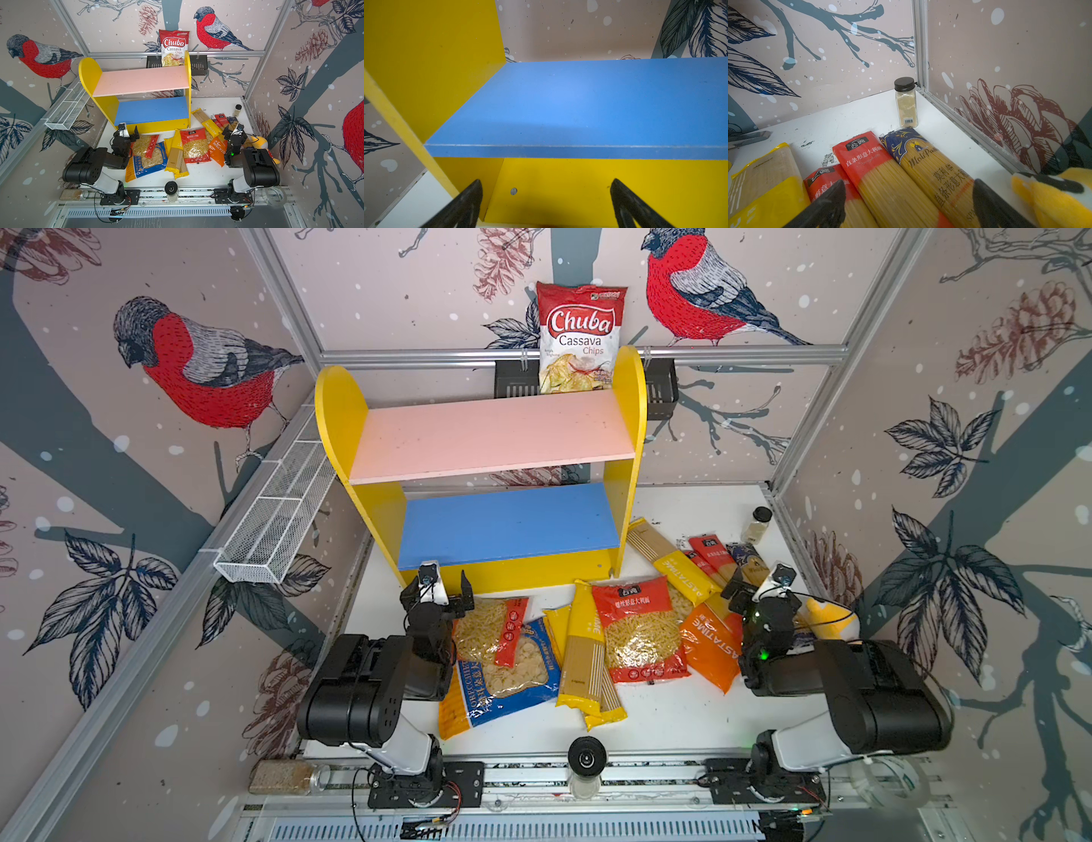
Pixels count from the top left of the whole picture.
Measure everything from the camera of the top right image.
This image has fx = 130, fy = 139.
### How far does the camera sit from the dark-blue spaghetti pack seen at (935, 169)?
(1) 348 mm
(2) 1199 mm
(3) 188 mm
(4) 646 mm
(3)

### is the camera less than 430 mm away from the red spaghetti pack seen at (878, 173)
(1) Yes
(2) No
(1)

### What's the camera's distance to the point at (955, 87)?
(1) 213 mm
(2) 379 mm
(2)

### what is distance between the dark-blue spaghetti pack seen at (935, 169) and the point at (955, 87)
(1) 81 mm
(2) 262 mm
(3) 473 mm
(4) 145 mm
(2)

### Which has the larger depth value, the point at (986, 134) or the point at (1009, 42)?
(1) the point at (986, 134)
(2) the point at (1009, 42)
(1)

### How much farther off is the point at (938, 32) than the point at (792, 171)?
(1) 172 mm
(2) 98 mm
(1)

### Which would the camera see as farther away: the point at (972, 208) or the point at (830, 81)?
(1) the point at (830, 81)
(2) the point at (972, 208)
(1)

